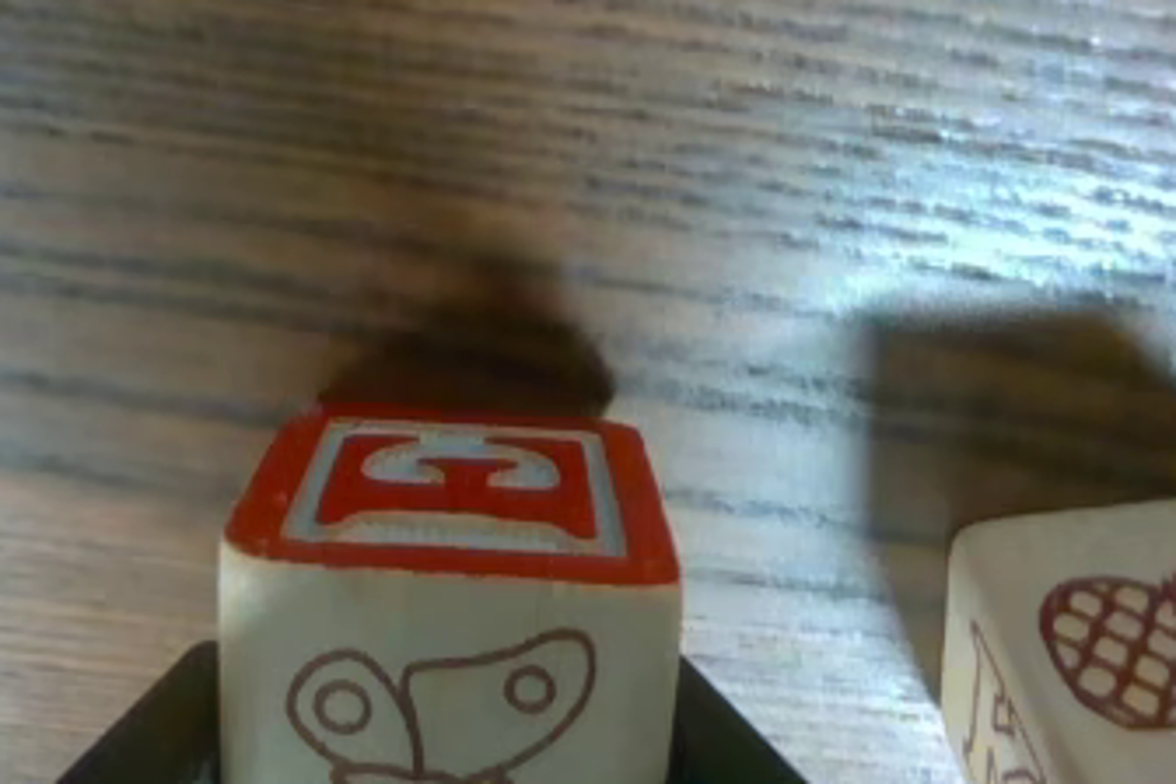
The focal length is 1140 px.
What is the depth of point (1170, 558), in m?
0.097
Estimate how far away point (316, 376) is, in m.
0.099
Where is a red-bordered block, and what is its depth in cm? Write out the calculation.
Location: (397, 488)
Edges: (252, 483), (658, 505)
Size in the image = √((658 - 252)² + (505 - 483)²) = 407 px
Actual size ≈ 2.9 cm
Distance from the camera = focal length × actual size / size in the image = 1140 × 2.9 / 407 = 8.1 cm
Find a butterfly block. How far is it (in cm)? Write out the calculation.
Location: (453, 582)
Edges: (222, 665), (677, 665)
Size in the image = 677 - 222 = 455 px
Actual size ≈ 3.0 cm
Distance from the camera = focal length × actual size / size in the image = 1140 × 3.0 / 455 = 7.5 cm
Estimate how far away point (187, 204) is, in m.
0.090
